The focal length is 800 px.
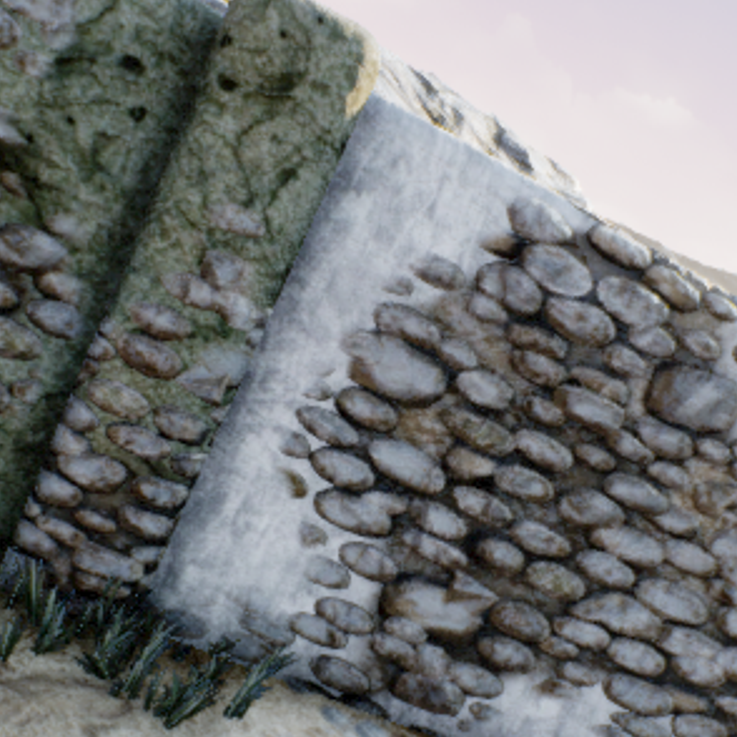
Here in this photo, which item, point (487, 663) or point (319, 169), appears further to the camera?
point (487, 663)

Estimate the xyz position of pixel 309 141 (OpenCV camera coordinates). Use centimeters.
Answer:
(-27, -104, 379)

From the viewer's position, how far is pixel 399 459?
4.23m

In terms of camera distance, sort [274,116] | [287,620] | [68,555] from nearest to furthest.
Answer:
1. [274,116]
2. [68,555]
3. [287,620]

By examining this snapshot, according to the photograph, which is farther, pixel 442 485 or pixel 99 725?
pixel 442 485

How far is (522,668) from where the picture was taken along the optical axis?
4.48m

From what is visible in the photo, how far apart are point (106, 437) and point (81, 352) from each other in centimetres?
45

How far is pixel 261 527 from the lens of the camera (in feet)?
13.9

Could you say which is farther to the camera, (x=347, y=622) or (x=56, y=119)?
(x=347, y=622)

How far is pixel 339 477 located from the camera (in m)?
4.22

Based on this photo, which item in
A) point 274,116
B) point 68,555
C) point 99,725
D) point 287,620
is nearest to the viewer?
point 99,725

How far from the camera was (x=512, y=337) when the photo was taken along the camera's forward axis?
4172 mm

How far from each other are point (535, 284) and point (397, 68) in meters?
10.3

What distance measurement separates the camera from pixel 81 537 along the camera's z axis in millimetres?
4024

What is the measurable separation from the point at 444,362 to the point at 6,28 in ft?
8.42

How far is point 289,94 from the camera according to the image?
3.75 metres

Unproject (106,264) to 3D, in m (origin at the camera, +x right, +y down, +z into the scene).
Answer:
(-1.27, -0.50, 3.96)

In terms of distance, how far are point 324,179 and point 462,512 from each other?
6.16 ft

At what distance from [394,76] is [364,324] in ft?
32.8

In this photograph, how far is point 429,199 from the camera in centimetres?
402

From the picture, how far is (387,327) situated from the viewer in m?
4.11

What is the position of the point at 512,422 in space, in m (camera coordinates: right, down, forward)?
(0.77, 0.29, 4.25)

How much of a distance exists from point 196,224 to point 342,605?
214 cm
